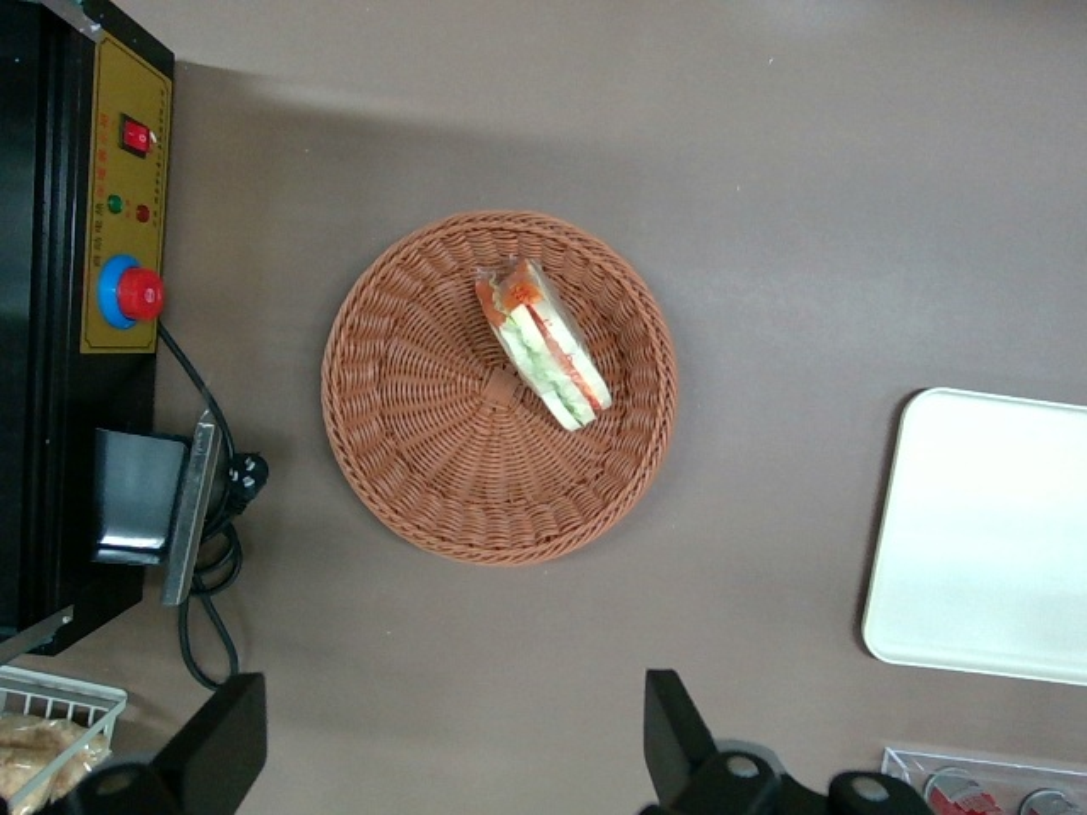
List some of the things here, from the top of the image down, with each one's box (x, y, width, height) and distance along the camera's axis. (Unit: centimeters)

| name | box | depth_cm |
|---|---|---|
| round brown wicker basket | [323, 212, 355, 353] | 57.8 |
| wrapped sandwich | [476, 258, 135, 172] | 48.4 |
| white rectangular tray | [863, 389, 224, 295] | 61.5 |
| white plastic basket | [0, 666, 127, 142] | 60.1 |
| clear plastic bin | [881, 747, 206, 68] | 63.8 |

